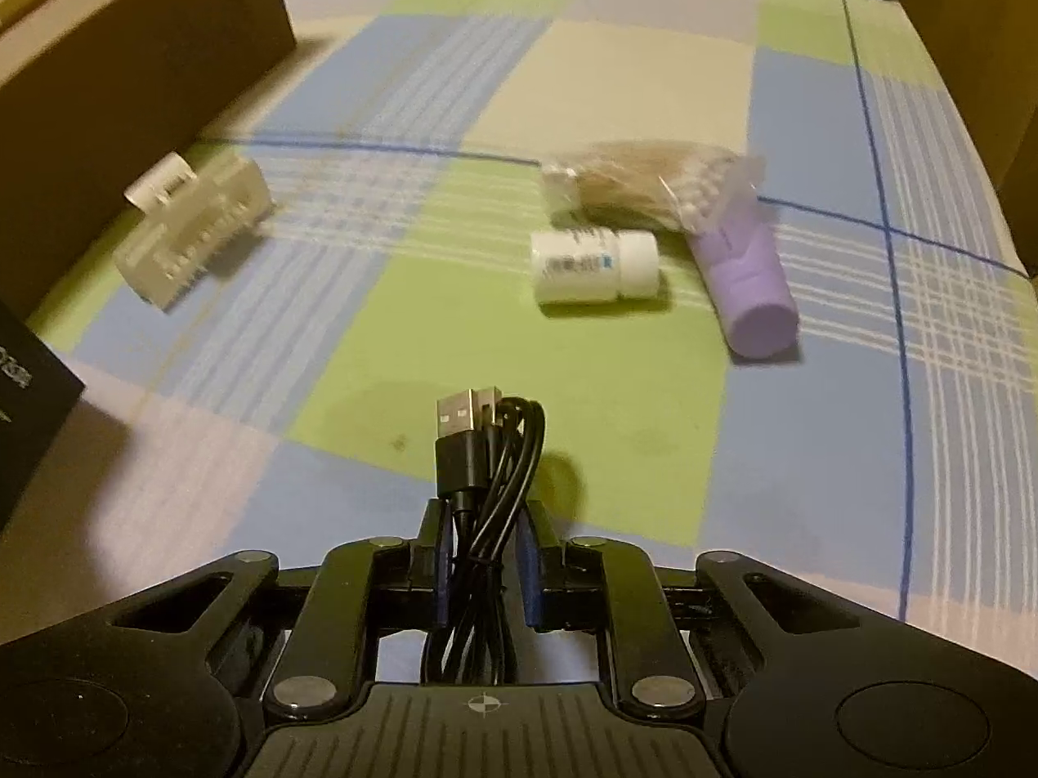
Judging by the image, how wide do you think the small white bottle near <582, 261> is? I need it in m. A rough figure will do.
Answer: The small white bottle near <582, 261>: about 0.03 m.
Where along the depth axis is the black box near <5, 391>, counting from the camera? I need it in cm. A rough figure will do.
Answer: 18 cm.
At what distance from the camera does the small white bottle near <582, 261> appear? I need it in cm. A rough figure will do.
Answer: 22 cm, roughly.
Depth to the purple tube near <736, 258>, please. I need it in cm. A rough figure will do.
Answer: The purple tube near <736, 258> sits about 21 cm away.
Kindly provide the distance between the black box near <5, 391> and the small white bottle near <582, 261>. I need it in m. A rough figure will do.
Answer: Roughly 0.23 m in a straight line.
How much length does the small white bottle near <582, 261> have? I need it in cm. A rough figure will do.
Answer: I'd put the small white bottle near <582, 261> at 5 cm.
